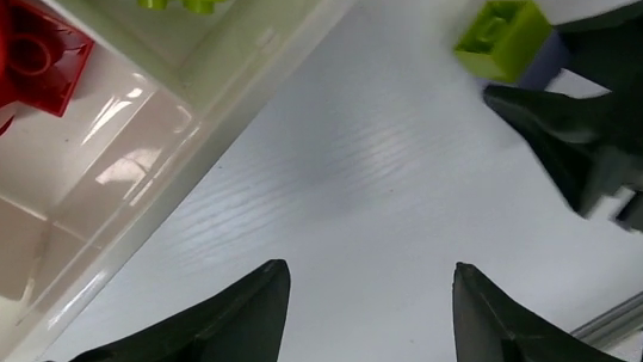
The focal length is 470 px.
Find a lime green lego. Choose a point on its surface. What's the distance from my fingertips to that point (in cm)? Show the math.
Where the fingertips would meet: at (362, 273), depth ≈ 14.9 cm
Lime green lego: at (502, 42), depth ≈ 20.2 cm
Forward = object depth - fingertip depth = 20.2 - 14.9 = 5.3 cm
Right of the fingertips ≈ 5.8 cm
Down from the fingertips ≈ -9.4 cm
Total distance = sqrt(forward^2 + right^2 + down^2) = sqrt(5.3^2 + 5.8^2 + (-9.4)^2) = 12.3 cm
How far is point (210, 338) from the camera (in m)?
0.086
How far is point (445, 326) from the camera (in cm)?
34.3
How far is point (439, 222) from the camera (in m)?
0.296
